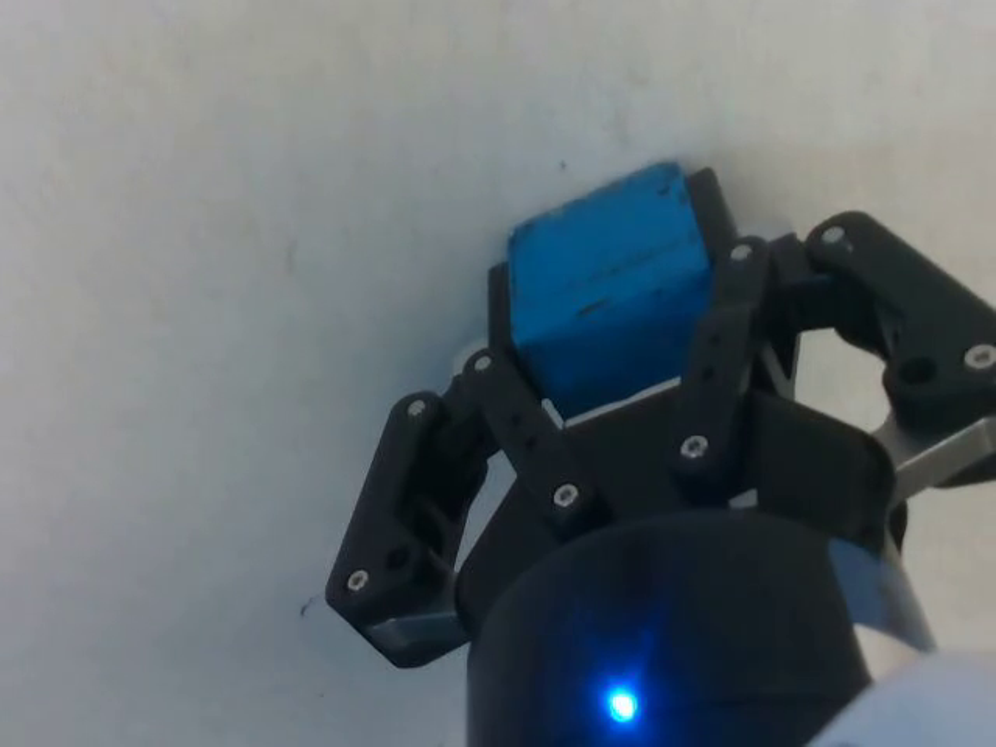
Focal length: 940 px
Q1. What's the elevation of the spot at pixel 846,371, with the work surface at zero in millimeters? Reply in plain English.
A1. Relative to the work surface, the height of the spot at pixel 846,371 is 0 mm.

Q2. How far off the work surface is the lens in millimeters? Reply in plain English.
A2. The camera is 225 mm above the work surface.

